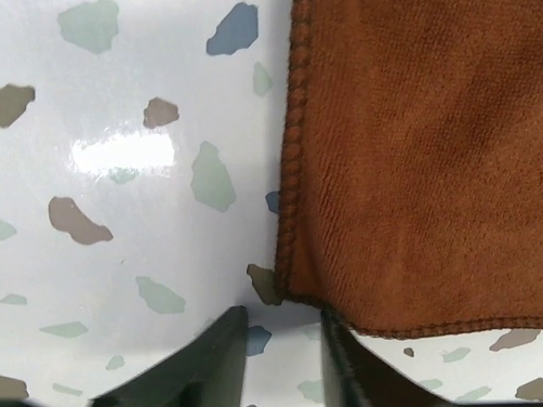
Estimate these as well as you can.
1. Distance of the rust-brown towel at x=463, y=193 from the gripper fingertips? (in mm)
72mm away.
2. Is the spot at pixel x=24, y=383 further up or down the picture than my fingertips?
In the picture, the spot at pixel x=24, y=383 appears further down.
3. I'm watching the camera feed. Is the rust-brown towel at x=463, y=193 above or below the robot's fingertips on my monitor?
The rust-brown towel at x=463, y=193 appears above the robot's fingertips in the picture.
